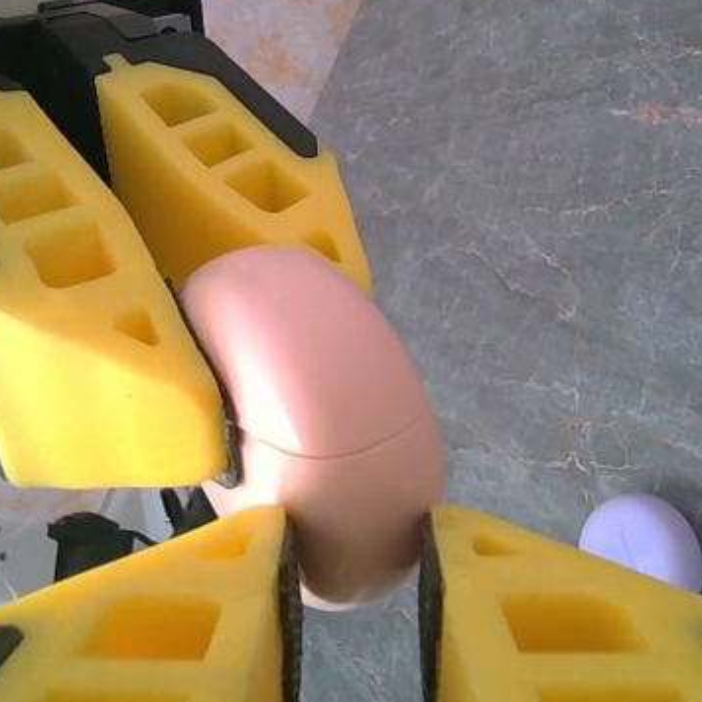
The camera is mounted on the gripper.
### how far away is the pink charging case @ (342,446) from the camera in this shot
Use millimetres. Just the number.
85

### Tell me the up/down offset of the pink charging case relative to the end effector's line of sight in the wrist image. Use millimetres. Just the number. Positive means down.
-16

